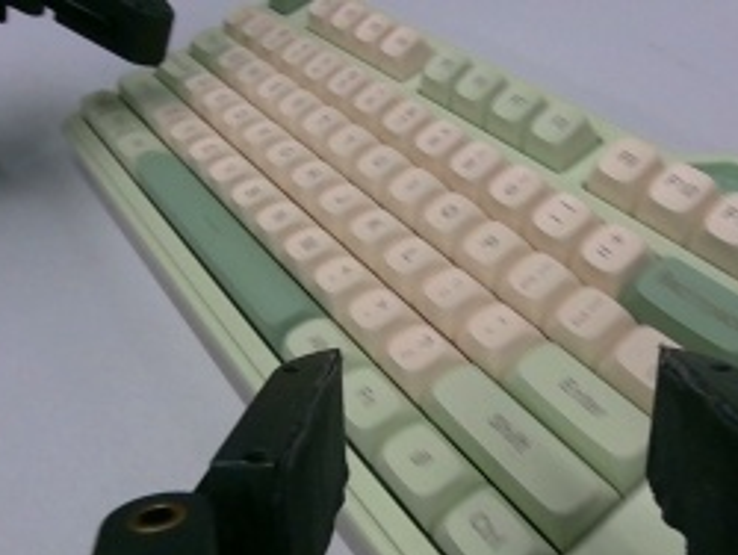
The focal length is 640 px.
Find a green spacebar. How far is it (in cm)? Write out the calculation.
Pixel: (261, 287)
Endpoints: (203, 262), (241, 228)
Size in the image = sqrt((241 - 203)^2 + (262 - 228)^2) = 51 px
Actual size: about 1.6 cm
Depth = focal length * actual size / size in the image = 640 * 1.6 / 51 = 20.1 cm
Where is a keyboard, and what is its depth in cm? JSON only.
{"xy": [376, 205], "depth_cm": 20.6}
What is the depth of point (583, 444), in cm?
14.5
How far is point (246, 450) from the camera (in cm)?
7.2
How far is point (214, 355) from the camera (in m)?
0.212
